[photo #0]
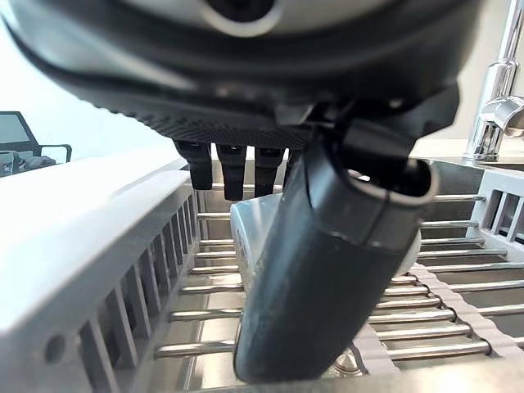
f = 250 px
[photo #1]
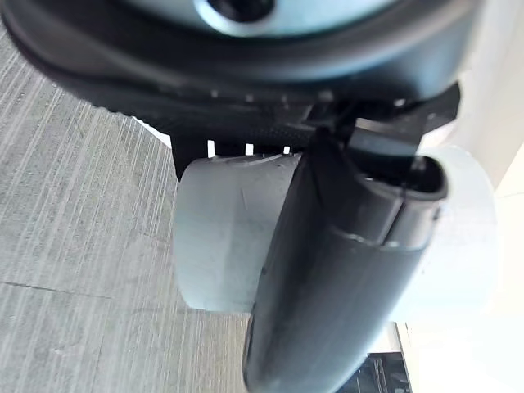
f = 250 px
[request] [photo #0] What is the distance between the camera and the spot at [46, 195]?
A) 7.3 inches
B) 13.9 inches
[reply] A
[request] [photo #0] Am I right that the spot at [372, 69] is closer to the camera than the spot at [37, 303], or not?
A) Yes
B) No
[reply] A
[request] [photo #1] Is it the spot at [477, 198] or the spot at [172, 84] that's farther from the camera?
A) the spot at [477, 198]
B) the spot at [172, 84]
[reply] A
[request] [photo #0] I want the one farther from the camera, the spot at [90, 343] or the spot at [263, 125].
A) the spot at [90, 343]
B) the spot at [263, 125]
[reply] A
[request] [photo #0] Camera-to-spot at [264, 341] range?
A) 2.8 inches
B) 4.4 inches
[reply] A
